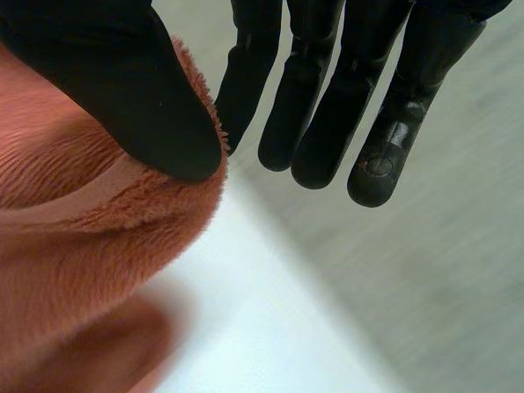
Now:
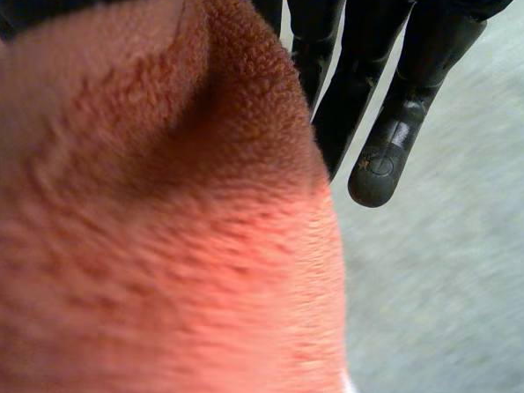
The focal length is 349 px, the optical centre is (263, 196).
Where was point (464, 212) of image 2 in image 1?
out of view
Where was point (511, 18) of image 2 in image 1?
out of view
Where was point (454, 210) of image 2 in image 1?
out of view
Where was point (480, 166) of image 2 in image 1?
out of view
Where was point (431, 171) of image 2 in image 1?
out of view
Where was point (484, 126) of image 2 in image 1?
out of view
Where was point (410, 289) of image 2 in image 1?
out of view
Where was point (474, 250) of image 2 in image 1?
out of view
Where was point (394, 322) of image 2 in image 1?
[502, 369]
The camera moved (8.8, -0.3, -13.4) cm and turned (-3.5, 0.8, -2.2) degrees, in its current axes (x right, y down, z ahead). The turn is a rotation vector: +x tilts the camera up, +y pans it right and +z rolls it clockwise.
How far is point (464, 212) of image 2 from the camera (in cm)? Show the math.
Same point in image 1: out of view, so can't triangulate
Estimated depth ≈ 60.5 cm
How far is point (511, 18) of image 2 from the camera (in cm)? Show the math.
Same point in image 1: out of view, so can't triangulate
Estimated depth ≈ 55.3 cm
